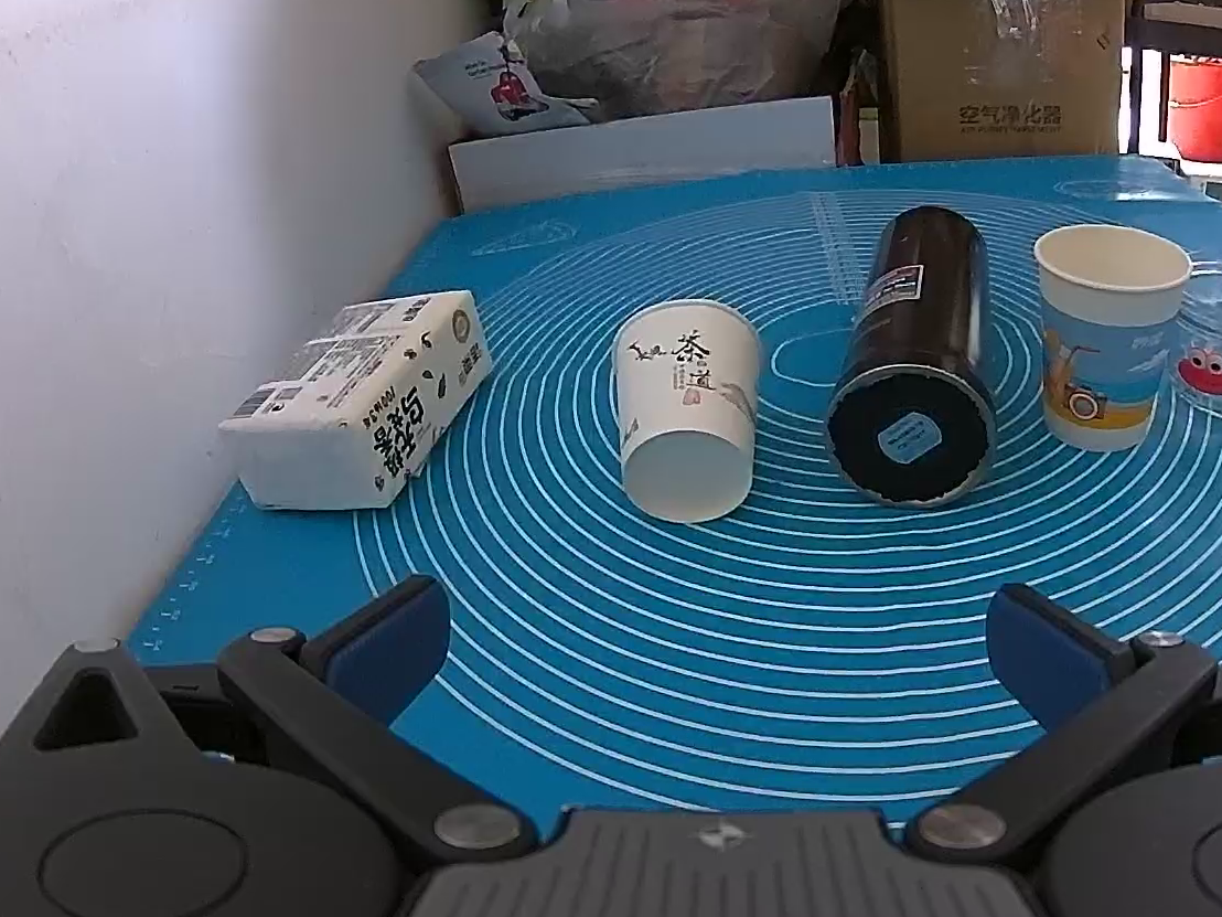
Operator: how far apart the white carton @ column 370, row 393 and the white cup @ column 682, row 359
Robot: 0.14 m
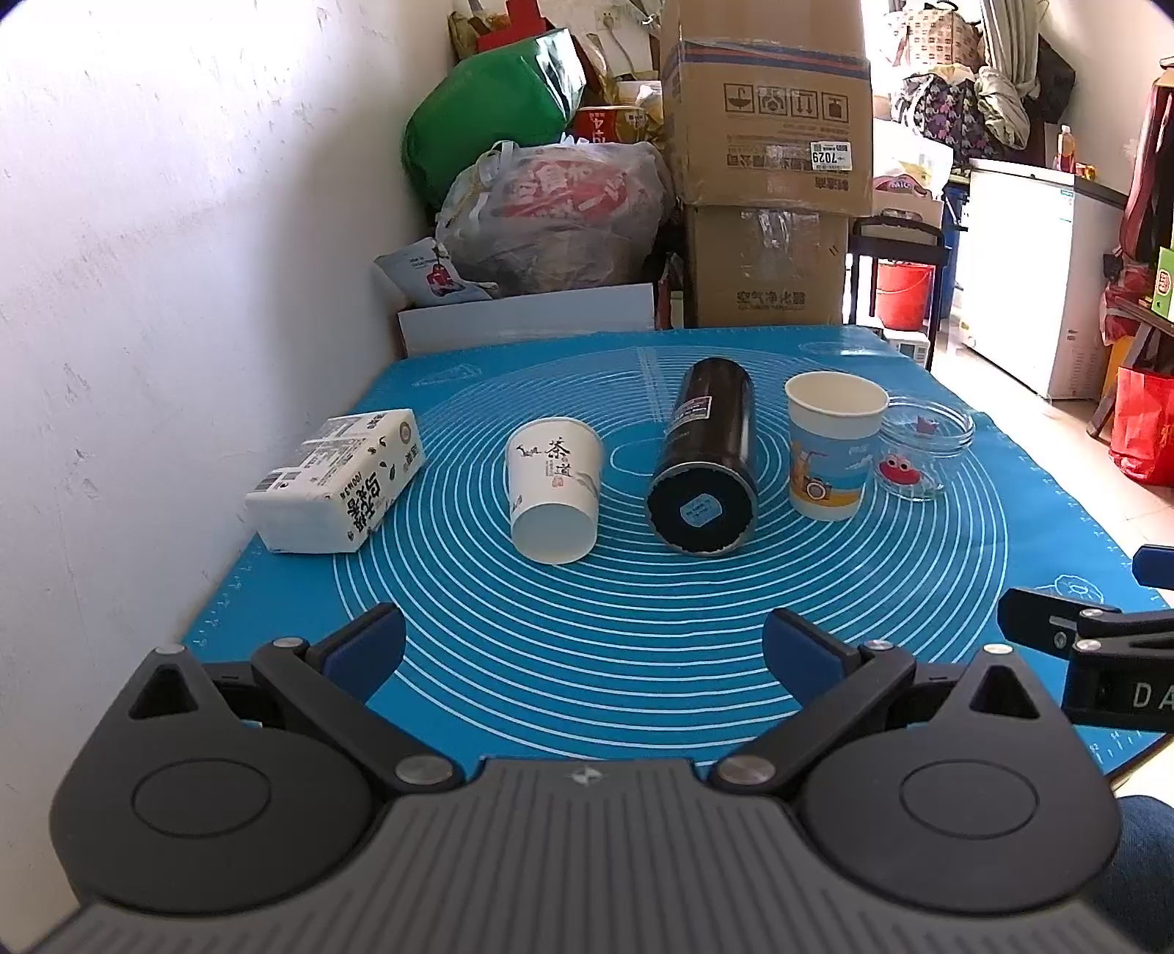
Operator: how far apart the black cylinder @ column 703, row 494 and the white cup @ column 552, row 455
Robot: 0.09 m
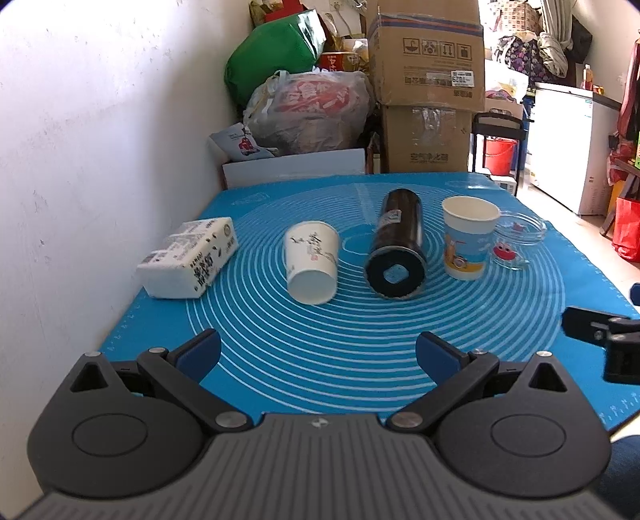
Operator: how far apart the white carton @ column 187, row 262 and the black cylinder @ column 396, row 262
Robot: 0.23 m
